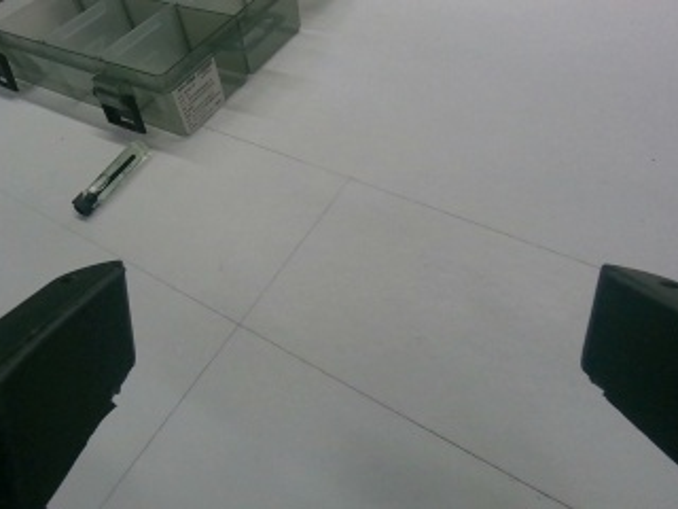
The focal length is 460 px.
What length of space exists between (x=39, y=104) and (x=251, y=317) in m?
0.224

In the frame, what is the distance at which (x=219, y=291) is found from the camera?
0.199 m

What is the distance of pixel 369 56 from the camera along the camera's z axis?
0.965 ft

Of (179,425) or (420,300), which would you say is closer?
(179,425)

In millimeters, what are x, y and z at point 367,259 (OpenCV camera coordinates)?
(12, 2, 205)

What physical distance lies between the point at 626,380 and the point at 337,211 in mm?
153

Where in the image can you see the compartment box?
(172,64)

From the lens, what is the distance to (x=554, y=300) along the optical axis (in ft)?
0.623

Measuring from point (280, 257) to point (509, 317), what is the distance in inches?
3.90

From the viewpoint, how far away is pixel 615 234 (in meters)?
0.206

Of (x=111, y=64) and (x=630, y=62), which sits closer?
(x=111, y=64)

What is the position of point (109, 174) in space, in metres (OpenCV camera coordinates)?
(-0.122, -0.042, 0.236)

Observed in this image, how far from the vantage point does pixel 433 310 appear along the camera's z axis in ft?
0.621

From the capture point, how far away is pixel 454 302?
0.628 feet

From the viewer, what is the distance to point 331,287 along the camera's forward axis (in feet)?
0.650

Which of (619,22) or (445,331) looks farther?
(619,22)

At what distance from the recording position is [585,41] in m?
0.289

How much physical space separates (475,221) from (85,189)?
19.3 centimetres
